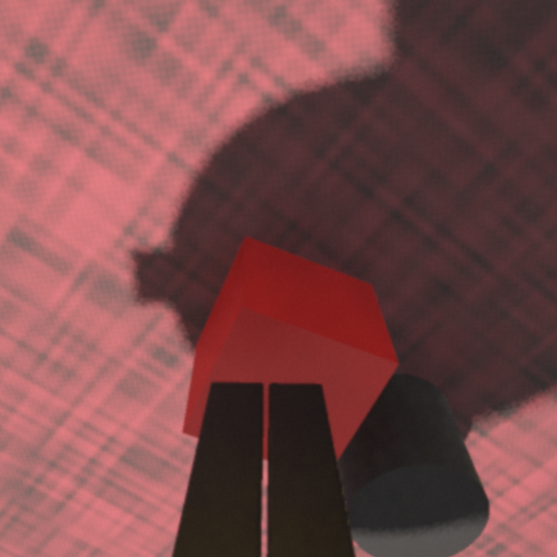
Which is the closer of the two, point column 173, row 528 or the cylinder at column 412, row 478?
The cylinder at column 412, row 478
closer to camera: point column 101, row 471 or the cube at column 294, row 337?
The cube at column 294, row 337
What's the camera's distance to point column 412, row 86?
~5.3 in
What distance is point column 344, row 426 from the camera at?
~5.2 in
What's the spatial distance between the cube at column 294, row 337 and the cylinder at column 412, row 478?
~1.8 in
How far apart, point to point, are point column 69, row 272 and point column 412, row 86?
~3.6 in
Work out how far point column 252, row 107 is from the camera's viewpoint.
~5.3 in
